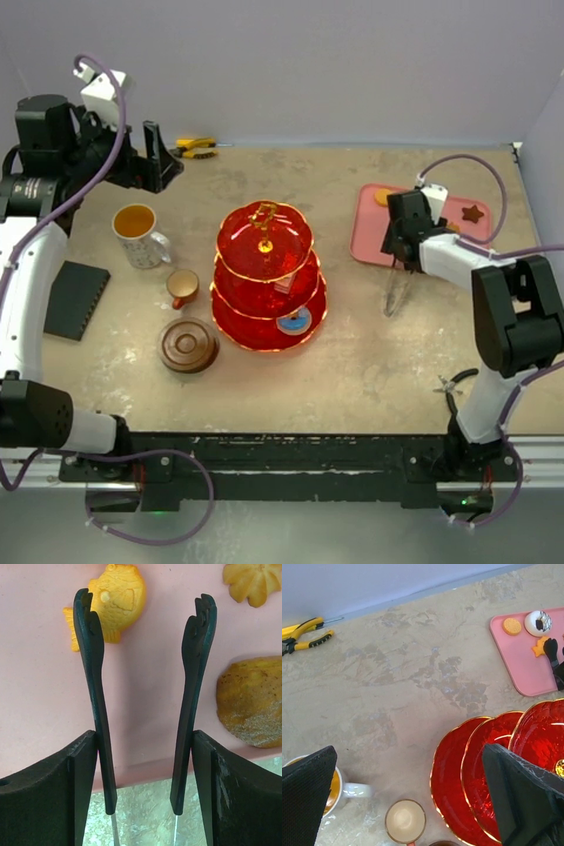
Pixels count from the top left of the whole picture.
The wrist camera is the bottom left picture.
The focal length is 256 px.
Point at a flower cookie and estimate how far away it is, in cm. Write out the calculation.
Position in the image: (252, 578)
Opposite edges: (229, 586), (281, 586)
Span in the image = 281 - 229 = 52 px
Real span ≈ 3.5 cm
Depth = focal length × real span / span in the image = 256 × 3.5 / 52 = 17.2 cm
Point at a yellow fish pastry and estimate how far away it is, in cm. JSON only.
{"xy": [119, 596], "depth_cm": 15.8}
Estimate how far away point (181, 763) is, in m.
0.142
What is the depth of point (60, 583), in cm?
16.6
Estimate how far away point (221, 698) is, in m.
0.171
